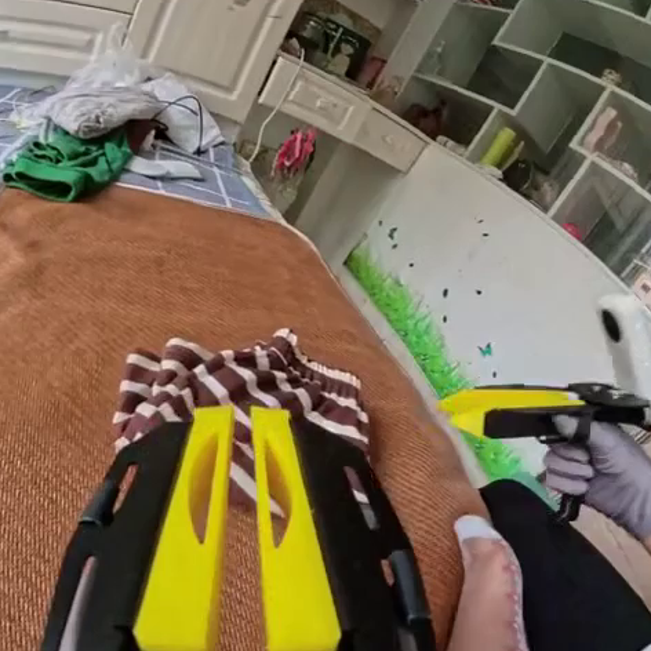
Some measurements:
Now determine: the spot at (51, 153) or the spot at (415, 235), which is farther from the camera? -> The spot at (415, 235).
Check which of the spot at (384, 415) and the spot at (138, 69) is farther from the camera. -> The spot at (138, 69).
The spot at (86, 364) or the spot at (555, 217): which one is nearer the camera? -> The spot at (86, 364).
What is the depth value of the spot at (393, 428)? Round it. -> 65 cm.
